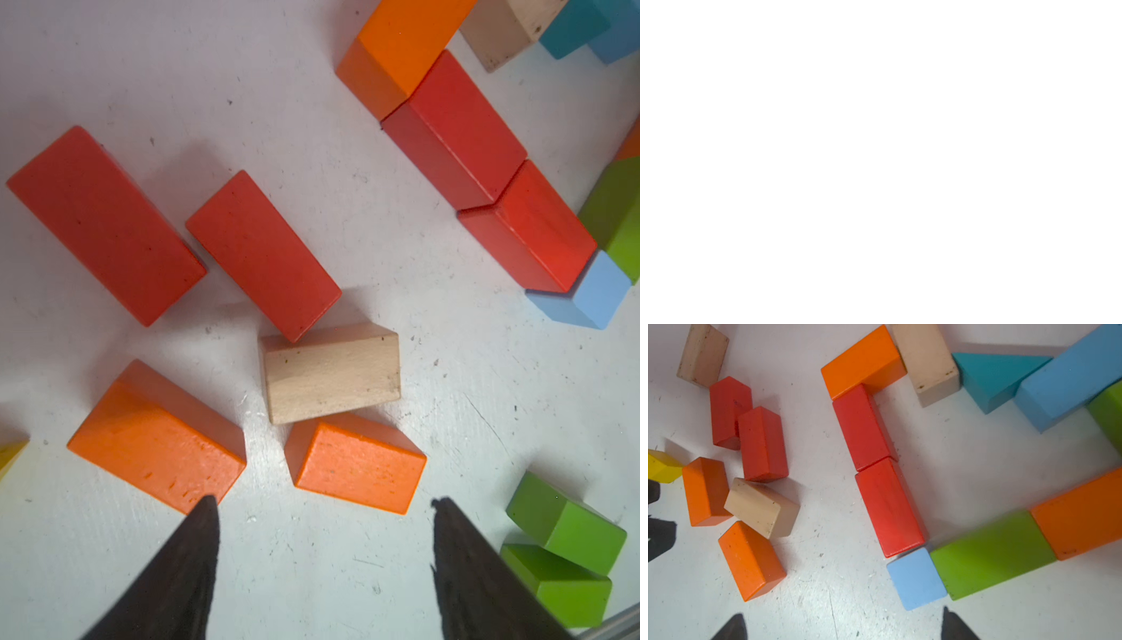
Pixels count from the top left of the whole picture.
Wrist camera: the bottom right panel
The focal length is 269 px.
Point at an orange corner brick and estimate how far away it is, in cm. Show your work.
Position in the image: (864, 361)
Edges: (828, 391), (896, 348)
Apparent size = sqrt((896 - 828)^2 + (391 - 348)^2) = 80 px
Real size: about 6.0 cm
Depth = focal length * real size / apparent size = 269 * 6.0 / 80 = 20.2 cm
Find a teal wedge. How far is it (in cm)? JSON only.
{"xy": [994, 376], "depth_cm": 17.1}
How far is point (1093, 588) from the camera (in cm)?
16.3
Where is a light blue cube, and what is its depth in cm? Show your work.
Position in the image: (914, 578)
Edges: (895, 587), (936, 570)
Apparent size = sqrt((936 - 895)^2 + (587 - 570)^2) = 44 px
Real size: about 2.9 cm
Depth = focal length * real size / apparent size = 269 * 2.9 / 44 = 17.7 cm
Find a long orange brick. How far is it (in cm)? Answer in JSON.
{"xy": [1108, 507], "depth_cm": 14.6}
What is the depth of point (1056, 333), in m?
0.186
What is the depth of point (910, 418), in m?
0.218
